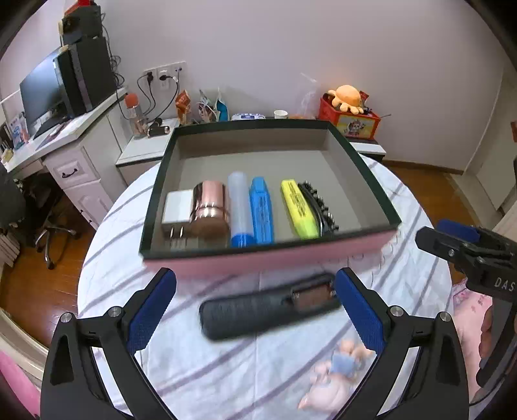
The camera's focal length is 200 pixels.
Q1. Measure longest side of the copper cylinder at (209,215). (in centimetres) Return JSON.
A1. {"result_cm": 6.6}

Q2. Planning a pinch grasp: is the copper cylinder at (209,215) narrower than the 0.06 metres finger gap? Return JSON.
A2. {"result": true}

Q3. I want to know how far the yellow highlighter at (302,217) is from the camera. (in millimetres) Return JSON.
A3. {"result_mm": 234}

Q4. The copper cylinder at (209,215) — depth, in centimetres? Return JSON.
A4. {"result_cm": 20.0}

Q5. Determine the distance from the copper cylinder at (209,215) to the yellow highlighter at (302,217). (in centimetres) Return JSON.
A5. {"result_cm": 10.9}

